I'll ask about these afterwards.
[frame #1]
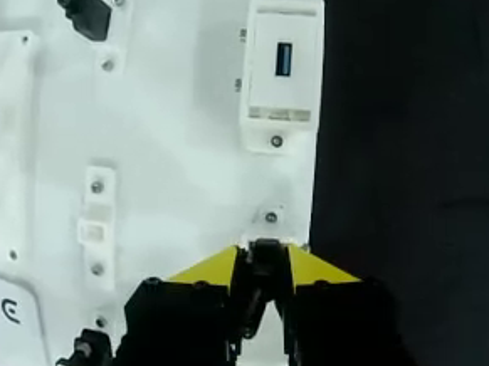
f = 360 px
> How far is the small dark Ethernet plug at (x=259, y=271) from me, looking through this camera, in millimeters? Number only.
107
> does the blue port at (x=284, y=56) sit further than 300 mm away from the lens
No.
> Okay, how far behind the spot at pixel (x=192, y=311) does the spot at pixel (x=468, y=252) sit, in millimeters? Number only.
75
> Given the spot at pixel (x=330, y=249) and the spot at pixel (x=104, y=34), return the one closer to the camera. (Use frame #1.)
spot at pixel (x=104, y=34)
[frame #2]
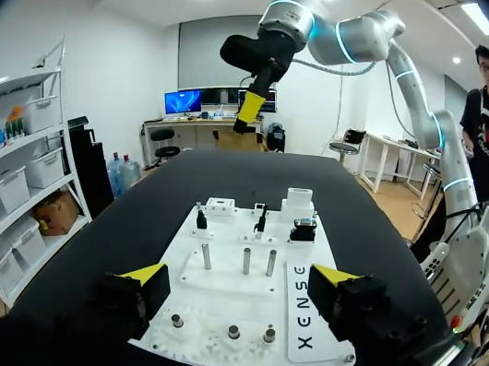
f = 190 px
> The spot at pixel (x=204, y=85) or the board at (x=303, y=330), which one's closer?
board at (x=303, y=330)
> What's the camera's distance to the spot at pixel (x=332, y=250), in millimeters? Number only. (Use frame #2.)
276
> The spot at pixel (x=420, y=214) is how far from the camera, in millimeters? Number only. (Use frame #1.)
151
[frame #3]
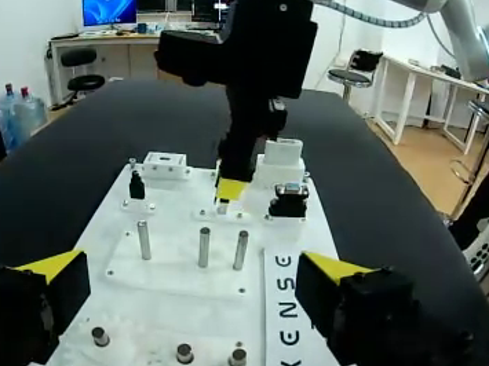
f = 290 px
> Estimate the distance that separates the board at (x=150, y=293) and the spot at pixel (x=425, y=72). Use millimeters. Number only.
2442
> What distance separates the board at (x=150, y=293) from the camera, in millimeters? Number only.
211
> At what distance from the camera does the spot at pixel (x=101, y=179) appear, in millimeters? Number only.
348
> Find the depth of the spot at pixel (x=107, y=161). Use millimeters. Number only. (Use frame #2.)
1879
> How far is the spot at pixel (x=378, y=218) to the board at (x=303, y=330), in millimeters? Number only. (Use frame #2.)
335
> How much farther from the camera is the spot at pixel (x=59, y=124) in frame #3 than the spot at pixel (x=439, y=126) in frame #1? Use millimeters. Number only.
334
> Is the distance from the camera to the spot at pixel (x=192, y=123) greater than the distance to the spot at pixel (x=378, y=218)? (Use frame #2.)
Yes.
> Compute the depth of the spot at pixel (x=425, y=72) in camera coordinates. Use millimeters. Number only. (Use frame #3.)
1870
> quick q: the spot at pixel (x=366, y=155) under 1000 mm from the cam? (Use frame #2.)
No.
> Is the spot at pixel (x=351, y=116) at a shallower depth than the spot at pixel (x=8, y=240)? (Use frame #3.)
No.
